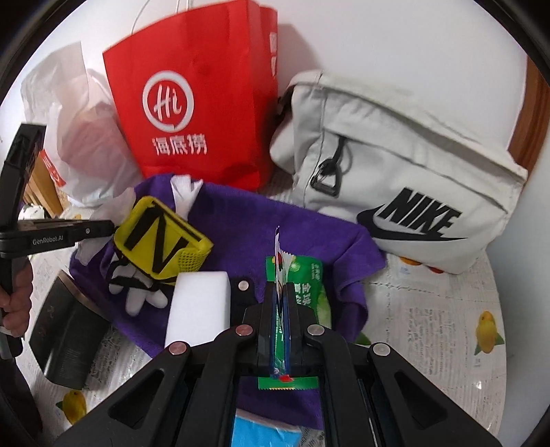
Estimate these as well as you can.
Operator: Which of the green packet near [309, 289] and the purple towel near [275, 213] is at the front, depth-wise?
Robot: green packet
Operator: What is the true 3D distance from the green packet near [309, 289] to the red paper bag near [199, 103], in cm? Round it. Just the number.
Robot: 23
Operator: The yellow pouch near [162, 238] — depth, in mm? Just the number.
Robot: 201
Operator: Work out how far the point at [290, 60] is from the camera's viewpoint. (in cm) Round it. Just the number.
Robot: 24
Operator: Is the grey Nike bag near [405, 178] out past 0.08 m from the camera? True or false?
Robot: true
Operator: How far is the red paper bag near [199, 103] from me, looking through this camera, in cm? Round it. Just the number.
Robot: 20
